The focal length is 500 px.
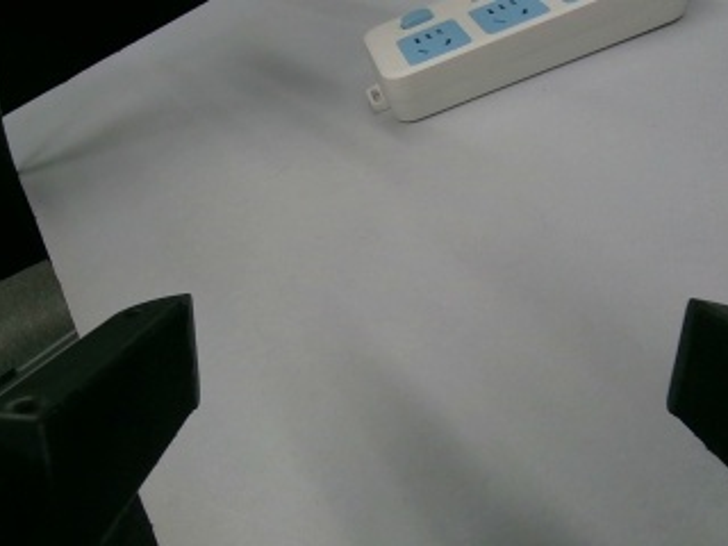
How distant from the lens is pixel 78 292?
0.27 m

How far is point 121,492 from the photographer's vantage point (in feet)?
0.23

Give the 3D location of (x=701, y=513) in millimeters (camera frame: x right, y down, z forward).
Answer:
(86, 61, 122)

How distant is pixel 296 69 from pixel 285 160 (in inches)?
4.23

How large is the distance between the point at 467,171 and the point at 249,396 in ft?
0.45

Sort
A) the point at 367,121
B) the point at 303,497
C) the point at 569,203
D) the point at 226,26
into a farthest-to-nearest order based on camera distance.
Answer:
the point at 226,26
the point at 367,121
the point at 569,203
the point at 303,497

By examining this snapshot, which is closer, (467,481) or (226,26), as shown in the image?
(467,481)

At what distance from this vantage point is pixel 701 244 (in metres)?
0.17

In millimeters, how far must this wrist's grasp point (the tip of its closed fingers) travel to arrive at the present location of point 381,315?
84

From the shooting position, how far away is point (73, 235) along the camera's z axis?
12.24 inches

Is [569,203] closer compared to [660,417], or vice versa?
[660,417]

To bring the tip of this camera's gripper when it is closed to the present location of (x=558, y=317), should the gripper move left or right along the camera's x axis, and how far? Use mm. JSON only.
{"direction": "right", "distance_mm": 55}

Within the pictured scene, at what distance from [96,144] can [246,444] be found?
31.0 centimetres

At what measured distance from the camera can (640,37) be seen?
25.1cm

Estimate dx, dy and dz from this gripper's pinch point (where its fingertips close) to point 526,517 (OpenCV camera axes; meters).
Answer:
(0.032, 0.061, 0.023)

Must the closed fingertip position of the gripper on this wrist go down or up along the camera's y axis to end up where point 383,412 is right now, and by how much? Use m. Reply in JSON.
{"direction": "down", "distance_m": 0.041}

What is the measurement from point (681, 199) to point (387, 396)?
0.13 meters

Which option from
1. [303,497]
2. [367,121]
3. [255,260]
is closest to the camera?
[303,497]

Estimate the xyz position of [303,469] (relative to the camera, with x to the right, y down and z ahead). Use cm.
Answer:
(-2.0, 6.6, 16.5)

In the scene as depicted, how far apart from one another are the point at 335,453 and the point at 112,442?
10.6cm

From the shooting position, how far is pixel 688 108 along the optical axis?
0.21m

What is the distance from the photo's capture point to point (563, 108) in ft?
0.78

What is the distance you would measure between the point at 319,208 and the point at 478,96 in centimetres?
10.6

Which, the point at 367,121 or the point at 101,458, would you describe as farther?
the point at 367,121

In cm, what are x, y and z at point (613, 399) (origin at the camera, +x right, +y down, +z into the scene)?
(7.5, 3.8, 14.6)

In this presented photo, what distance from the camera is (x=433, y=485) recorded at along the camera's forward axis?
0.487 ft

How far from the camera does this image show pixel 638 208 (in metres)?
0.19
